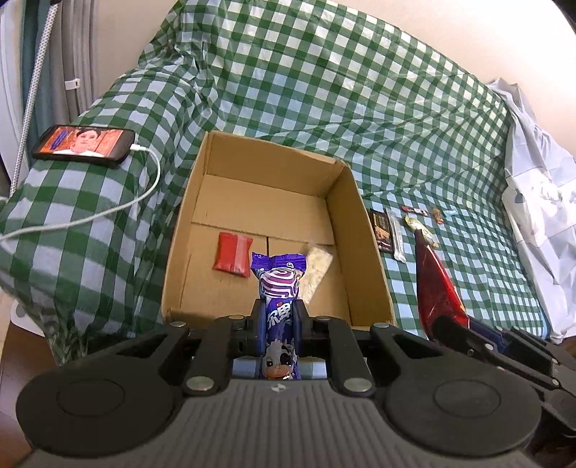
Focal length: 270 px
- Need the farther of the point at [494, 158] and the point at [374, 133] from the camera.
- The point at [494, 158]
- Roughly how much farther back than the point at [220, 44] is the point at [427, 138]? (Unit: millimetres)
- 178 mm
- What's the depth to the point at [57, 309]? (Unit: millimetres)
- 202 mm
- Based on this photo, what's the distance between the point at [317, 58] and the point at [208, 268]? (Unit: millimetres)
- 599 mm
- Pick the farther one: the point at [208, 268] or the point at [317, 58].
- The point at [317, 58]
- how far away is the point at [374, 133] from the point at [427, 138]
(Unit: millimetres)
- 205 mm
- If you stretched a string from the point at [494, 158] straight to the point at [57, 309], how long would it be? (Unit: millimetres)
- 1309 mm
